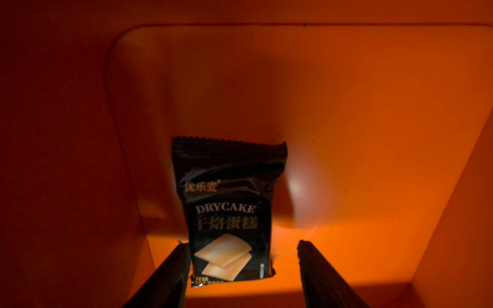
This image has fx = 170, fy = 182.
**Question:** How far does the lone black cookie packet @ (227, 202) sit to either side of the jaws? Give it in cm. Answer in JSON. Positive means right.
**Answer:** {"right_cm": -0.9}

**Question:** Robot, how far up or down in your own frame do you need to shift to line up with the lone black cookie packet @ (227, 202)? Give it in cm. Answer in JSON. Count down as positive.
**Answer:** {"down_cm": -2.9}

